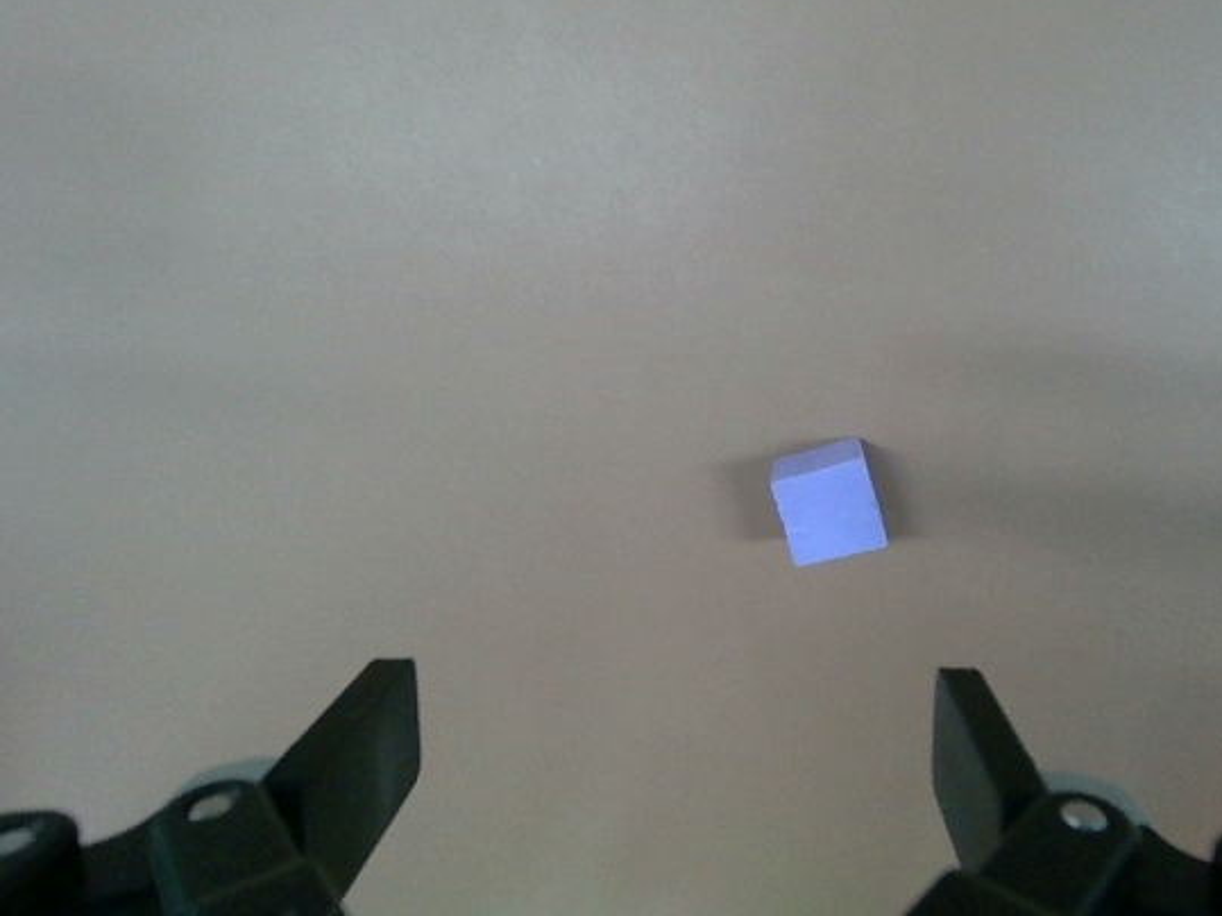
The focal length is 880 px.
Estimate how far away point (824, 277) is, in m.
0.582
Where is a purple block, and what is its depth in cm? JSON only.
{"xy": [824, 490], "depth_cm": 54.5}
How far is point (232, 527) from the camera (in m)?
0.650
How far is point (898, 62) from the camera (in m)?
0.556
